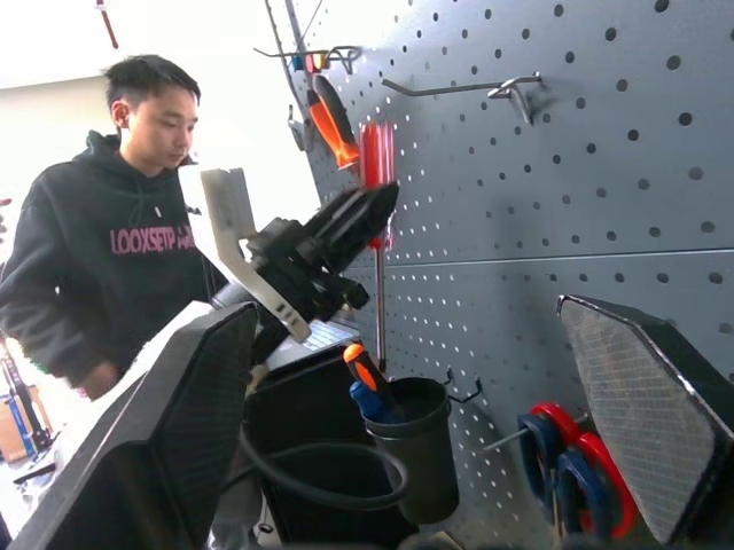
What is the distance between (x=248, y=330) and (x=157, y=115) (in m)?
0.969

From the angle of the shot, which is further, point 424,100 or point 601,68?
point 424,100

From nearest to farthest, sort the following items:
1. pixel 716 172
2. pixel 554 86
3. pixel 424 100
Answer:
pixel 716 172
pixel 554 86
pixel 424 100

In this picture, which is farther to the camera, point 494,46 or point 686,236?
point 494,46

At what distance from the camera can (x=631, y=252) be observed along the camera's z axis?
0.853 ft

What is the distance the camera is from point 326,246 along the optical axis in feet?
1.032

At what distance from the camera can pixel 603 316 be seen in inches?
3.46

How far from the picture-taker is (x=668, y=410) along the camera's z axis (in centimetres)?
7.0

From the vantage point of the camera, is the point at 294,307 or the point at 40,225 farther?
the point at 40,225

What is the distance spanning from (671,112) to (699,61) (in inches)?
0.94

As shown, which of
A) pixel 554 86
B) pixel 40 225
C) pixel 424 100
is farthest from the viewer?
pixel 40 225

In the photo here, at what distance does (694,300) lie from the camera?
0.236 metres

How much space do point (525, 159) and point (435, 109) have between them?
10.7cm

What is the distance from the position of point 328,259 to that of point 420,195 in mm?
168

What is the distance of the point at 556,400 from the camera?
0.357 m

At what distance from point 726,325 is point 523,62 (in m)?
0.190

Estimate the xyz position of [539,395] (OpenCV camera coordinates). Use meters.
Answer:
(0.149, 0.099, 0.377)

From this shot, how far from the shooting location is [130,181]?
953 millimetres

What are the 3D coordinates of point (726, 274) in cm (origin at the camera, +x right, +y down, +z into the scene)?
(17.9, -0.2, 21.9)

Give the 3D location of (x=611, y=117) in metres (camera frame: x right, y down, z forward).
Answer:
(0.136, -0.088, 0.244)

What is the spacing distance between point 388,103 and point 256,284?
0.267 metres

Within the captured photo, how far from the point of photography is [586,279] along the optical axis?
0.297 meters

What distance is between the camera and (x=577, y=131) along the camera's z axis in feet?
0.871
